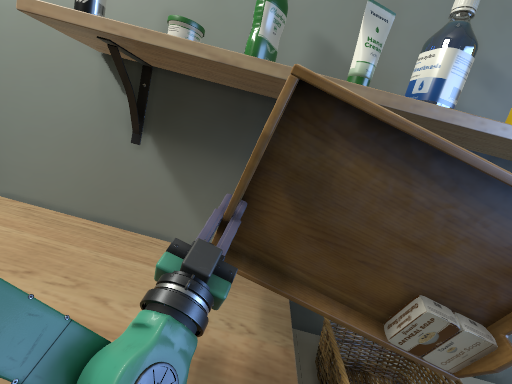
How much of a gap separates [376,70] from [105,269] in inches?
27.64

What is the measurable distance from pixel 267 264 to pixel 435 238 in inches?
9.93

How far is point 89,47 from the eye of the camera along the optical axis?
1.969 ft

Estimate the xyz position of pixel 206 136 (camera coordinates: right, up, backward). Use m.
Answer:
(-0.120, 0.135, -0.624)

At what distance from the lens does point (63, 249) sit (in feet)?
1.697

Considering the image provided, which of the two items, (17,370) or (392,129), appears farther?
(392,129)

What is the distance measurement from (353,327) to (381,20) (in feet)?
1.669

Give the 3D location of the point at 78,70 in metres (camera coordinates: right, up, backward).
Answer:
(-0.424, 0.290, -0.612)

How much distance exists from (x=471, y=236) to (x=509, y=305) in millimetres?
142

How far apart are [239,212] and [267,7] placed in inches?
13.98

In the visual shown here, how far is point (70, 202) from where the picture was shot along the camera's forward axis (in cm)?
68.0

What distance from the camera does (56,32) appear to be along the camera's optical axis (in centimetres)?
59.8

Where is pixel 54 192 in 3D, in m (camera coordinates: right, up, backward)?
(-0.532, -0.001, -0.677)

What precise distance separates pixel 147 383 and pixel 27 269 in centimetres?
39.6

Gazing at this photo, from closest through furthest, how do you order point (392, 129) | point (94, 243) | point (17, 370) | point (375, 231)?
point (17, 370) → point (392, 129) → point (375, 231) → point (94, 243)

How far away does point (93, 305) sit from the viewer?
400mm

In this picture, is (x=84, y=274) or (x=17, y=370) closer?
(x=17, y=370)

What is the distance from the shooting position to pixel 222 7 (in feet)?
1.858

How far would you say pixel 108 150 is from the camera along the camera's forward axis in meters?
0.646

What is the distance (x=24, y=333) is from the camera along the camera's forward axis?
198 millimetres

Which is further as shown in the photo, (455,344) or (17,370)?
(455,344)

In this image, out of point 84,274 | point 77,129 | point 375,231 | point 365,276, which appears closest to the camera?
point 375,231

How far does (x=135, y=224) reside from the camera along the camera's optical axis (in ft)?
2.233
